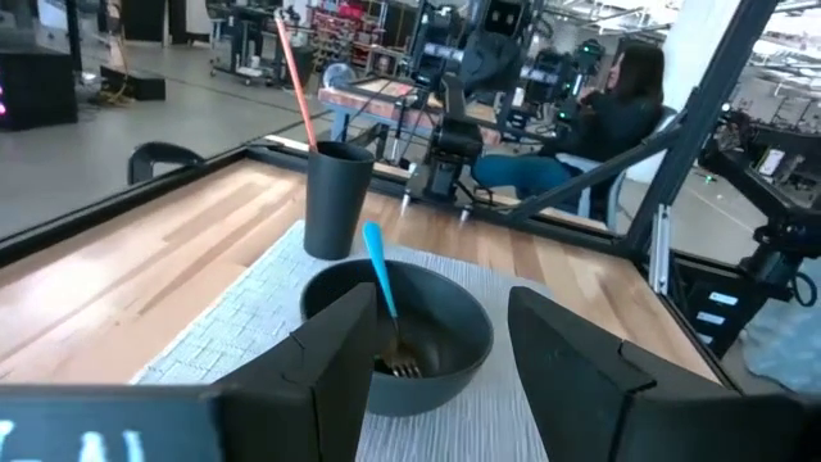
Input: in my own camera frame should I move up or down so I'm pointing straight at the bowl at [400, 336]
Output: Down
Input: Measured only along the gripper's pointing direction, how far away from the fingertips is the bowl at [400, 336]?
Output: 23.1 cm
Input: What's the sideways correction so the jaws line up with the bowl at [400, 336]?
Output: Left by 2.3 cm
